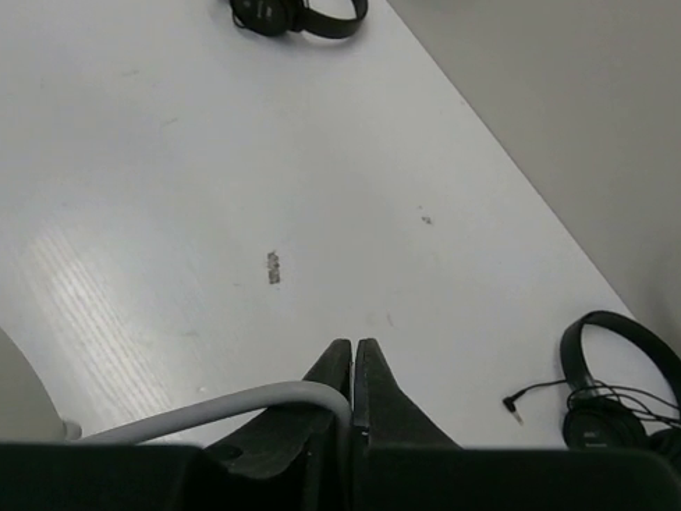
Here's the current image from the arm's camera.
(1) Looking at this photo, what's the depth of the matte white table near [128, 159] (cm)? Roughly is fine.
Solution: 51
(2) Find the difference in distance from the camera, the spot at pixel [158, 88] versus the spot at pixel [17, 429]. (in cm) Roughly is fine.
Solution: 40
(3) Checking: how far is the spot at pixel [45, 100] from my camera right now (cm)? Roughly is fine.
Solution: 51
(4) At what distance from the camera does the spot at pixel [472, 68] appear (cm)? Roughly is fine.
Solution: 61
(5) the depth at the spot at pixel [32, 343] (cm)? Roughly is fine.
Solution: 42
